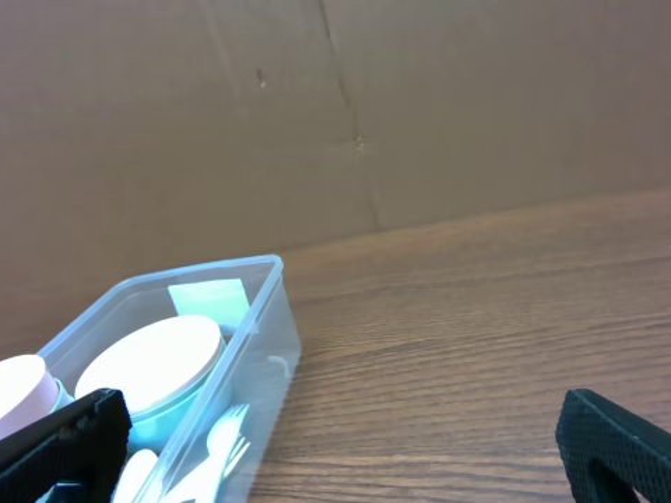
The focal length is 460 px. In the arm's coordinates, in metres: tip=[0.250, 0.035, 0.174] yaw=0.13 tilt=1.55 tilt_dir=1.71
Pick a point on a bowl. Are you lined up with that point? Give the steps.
Bowl: pixel (153, 359)
Where the gripper would land if it went straight down: below the picture
Offset right in the picture ~ -0.192 m
Offset up in the picture ~ 0.226 m
Picture right, in the arm's axes = (cos(yaw), sin(yaw)) = (cos(0.13), sin(0.13)) = (0.992, 0.130)
Picture up, in the arm's axes = (-sin(yaw), cos(yaw)) = (-0.130, 0.992)
Move = offset right * picture right + offset up * picture up = -0.192 * (0.992, 0.130) + 0.226 * (-0.130, 0.992) = (-0.220, 0.199) m
Goal = tip + move = (0.250, 0.035) + (-0.220, 0.199) = (0.030, 0.234) m
Distance to move = sqrt((-0.220)**2 + 0.199**2) = 0.297 m
Lined up (within 0.02 m)? 0.297 >= 0.02, so no
